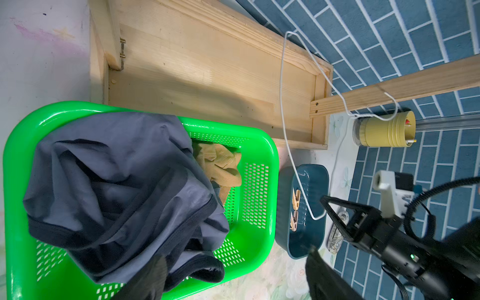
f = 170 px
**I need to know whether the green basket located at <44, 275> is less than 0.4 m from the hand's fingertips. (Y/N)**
Y.

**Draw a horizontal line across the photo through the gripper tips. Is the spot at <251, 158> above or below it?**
Above.

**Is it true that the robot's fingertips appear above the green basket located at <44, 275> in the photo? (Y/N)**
Y.

